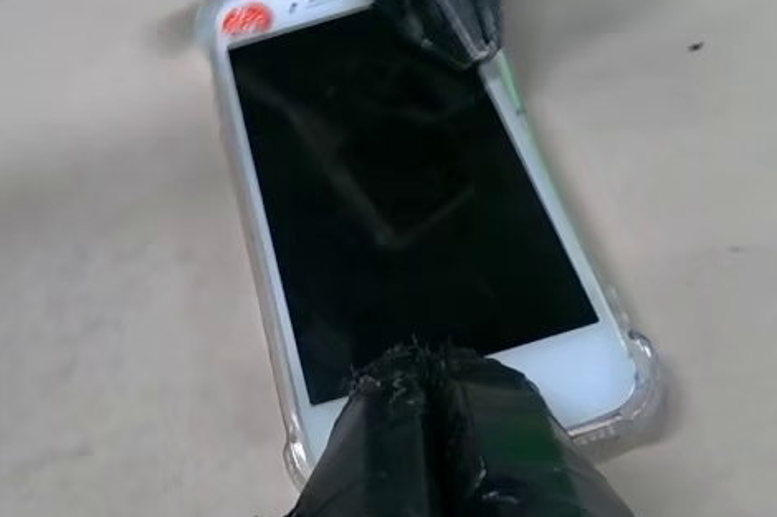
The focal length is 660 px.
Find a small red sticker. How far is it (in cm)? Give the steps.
Location: (253, 17)
Edge pixels: (221, 21), (272, 15)
Span in the image = √((272 - 221)² + (21 - 15)²) = 51 px
Actual span ≈ 1.2 cm
Depth = focal length · actual span / span in the image = 660 · 1.2 / 51 = 15.5 cm
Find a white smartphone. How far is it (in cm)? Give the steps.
Location: (404, 212)
Edge pixels: (251, 237), (547, 176)
Span in the image = √((547 - 251)² + (237 - 176)²) = 302 px
Actual span ≈ 5.6 cm
Depth = focal length · actual span / span in the image = 660 · 5.6 / 302 = 12.2 cm
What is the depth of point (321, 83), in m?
0.14
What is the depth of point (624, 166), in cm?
12.1
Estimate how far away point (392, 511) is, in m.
0.06
